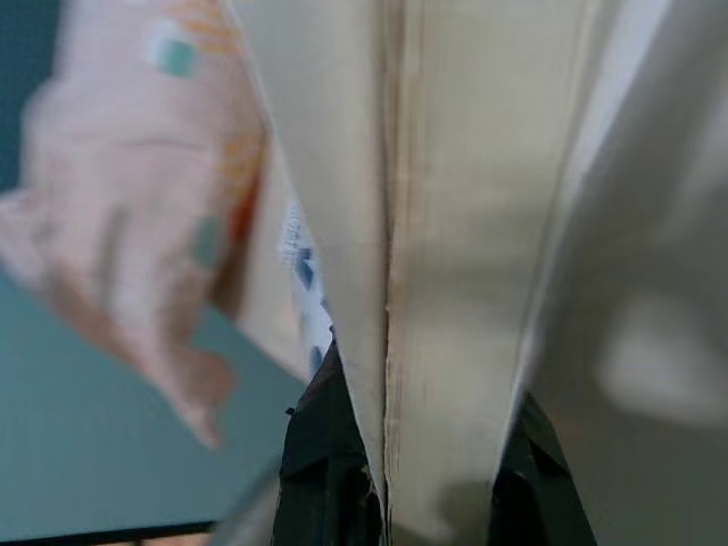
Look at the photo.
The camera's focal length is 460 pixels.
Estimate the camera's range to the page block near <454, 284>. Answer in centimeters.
Approximately 6.0 centimeters.

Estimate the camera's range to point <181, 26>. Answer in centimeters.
Approximately 31.1 centimeters.

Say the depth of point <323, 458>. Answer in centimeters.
Approximately 6.7 centimeters.

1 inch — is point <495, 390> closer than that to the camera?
No.

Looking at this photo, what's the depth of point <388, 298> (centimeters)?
Approximately 6.1 centimeters.

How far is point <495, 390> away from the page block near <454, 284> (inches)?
Approximately 0.6 inches.

